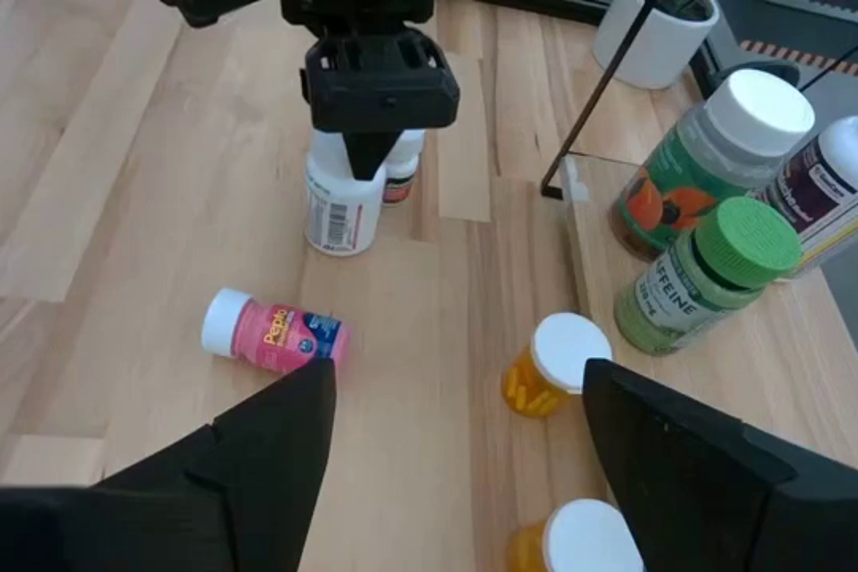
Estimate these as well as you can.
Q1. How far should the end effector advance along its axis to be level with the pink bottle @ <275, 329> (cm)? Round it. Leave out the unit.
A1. 16

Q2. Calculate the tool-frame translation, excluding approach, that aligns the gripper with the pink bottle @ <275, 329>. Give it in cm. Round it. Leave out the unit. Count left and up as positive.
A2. (+9, -6)

